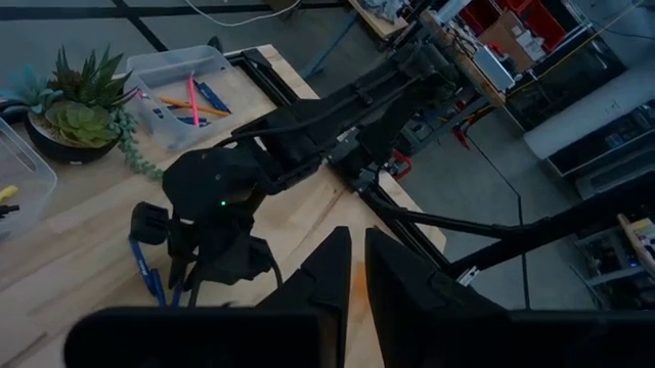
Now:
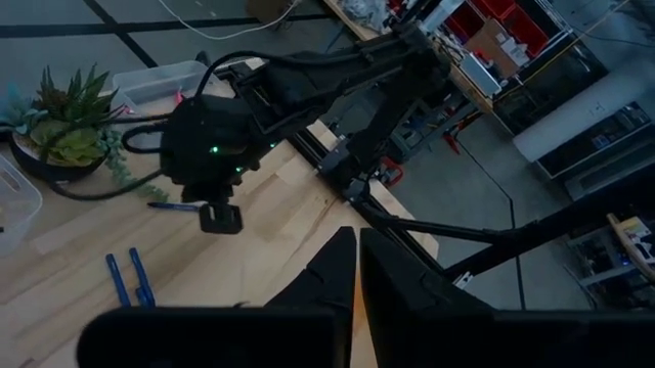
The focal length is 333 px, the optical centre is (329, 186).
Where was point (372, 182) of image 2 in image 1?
[381, 174]
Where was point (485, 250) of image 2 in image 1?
[493, 246]
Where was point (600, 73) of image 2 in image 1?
[617, 69]
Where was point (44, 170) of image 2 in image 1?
[59, 150]
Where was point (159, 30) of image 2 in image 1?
[170, 15]
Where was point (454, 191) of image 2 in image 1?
[462, 186]
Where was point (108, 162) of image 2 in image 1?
[121, 144]
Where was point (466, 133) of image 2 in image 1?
[476, 128]
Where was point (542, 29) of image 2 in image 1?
[560, 22]
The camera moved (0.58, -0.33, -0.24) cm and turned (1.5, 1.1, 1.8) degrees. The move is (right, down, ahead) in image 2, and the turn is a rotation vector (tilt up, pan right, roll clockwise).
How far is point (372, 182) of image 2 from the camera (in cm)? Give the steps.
Same point in image 1: (381, 174)
Lens distortion: small
Corrected for the turn = (381, 174) rotated by (-1.5, -1.1, -1.8) degrees = (374, 181)
Parallax in x = 374 - 372 = 2 px, too small to triangulate
Estimated depth ≈ 93.5 cm
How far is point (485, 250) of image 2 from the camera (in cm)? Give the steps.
Same point in image 1: (493, 246)
Lens distortion: small
Corrected for the turn = (493, 246) rotated by (-1.5, -1.1, -1.8) degrees = (488, 249)
Parallax in x = 488 - 485 = 3 px, too small to triangulate
Estimated depth ≈ 74.8 cm
